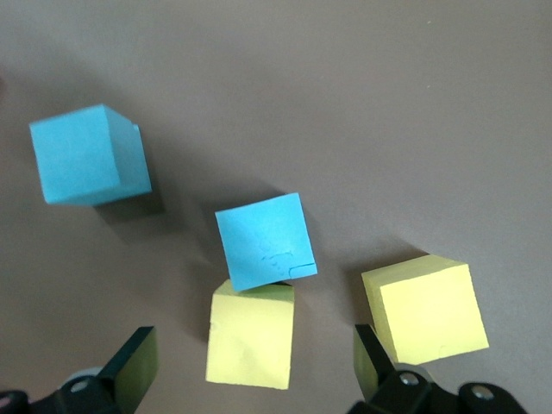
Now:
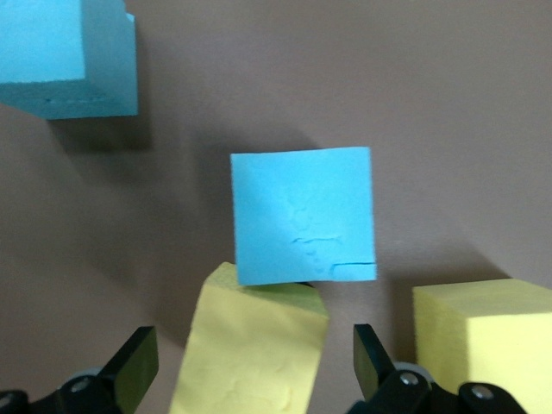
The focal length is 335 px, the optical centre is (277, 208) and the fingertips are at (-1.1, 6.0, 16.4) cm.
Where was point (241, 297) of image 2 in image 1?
[238, 299]
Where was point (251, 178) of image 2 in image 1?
[230, 225]
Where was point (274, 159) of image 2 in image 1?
[242, 210]
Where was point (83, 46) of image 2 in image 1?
[116, 166]
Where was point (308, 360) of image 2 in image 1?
[286, 333]
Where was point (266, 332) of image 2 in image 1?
[257, 319]
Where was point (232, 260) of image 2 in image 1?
[228, 277]
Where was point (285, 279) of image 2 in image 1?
[261, 283]
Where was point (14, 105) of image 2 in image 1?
[75, 203]
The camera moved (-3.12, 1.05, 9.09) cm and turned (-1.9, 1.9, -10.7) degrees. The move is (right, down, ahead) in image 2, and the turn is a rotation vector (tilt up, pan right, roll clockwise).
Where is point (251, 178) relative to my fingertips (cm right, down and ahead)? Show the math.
In image 1: (230, 225)
Lens distortion: small
With the camera's turn undone = (230, 225) rotated by (1.9, -1.9, 10.7) degrees = (217, 204)
Shift in x = 217 − 251 = -34 px
Pixels from centre = 217 − 277 = -60 px
Depth = (focal length × move right − pixels from centre × move ahead) ÷ shift = (335 × (-3.12) − (-60) × 9.09) ÷ (-34) = (-1045.2 − (-545.4)) ÷ (-34) = -499.8 ÷ (-34) = 14.7 cm
Right of the camera = (x − centre x) × depth ÷ focal length = (251 − 277) × 14.7 ÷ 335 = -1.1 cm
Down from the camera = (y − centre y) × depth ÷ focal length = (178 − 208) × 14.7 ÷ 335 = -1.3 cm
Offset = (right, down, depth) − fingertips = (-1.1, -1.3, 14.7) − (-1.1, 6.0, 16.4) = (0.0, -7.3, -1.7) cm
Between the fingers? no
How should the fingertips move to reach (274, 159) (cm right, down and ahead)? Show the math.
In image 1: (242, 210)
Lens distortion: small
With the camera's turn undone = (242, 210) rotated by (1.9, -1.9, 10.7) degrees = (232, 191)
Shift in x = 232 − 274 = -42 px
Pixels from centre = 232 − 277 = -45 px
Depth = (focal length × move right − pixels from centre × move ahead) ÷ shift = (335 × (-3.12) − (-45) × 9.09) ÷ (-42) = (-1045.2 − (-409.05)) ÷ (-42) = -636.15 ÷ (-42) = 15.1 cm
Right of the camera = (x − centre x) × depth ÷ focal length = (274 − 277) × 15.1 ÷ 335 = -0.1 cm
Down from the camera = (y − centre y) × depth ÷ focal length = (159 − 208) × 15.1 ÷ 335 = -2.2 cm
Offset = (right, down, depth) − fingertips = (-0.1, -2.2, 15.1) − (-1.1, 6.0, 16.4) = (1.0, -8.2, -1.3) cm
Between the fingers? no
